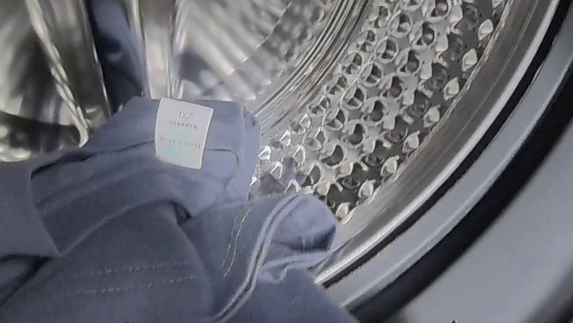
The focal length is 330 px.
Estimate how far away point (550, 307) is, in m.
0.084
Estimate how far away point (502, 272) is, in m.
0.100
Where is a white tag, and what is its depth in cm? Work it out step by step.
Position in the image: (182, 124)
Opposite edges: (155, 128), (206, 139)
Apparent span = √((206 - 155)² + (139 - 128)²) = 52 px
Actual span ≈ 2.8 cm
Distance = focal length · actual span / apparent span = 330 · 2.8 / 52 = 17.8 cm
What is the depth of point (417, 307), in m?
0.114
